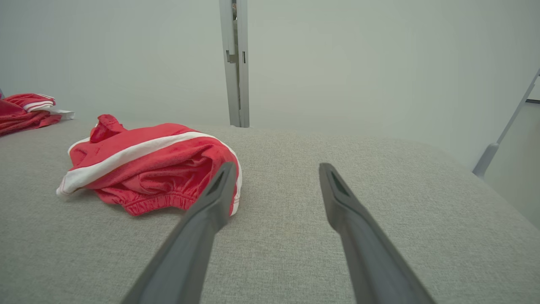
The surface at (168,32) is at a depth of 653 millimeters.
Between the surface at (52,110) and the surface at (479,148), the object deeper in the scene is the surface at (479,148).
The surface at (222,136) is at a depth of 430 millimeters.
Measured from the camera, the surface at (82,27) is 662 millimeters away.
The direct distance between the surface at (446,242) and the surface at (82,27) works out to 1068 millimeters.
The distance between the lens and the surface at (446,242) is 227 millimeters.
From the lens, the surface at (416,202) is about 279 millimeters away.
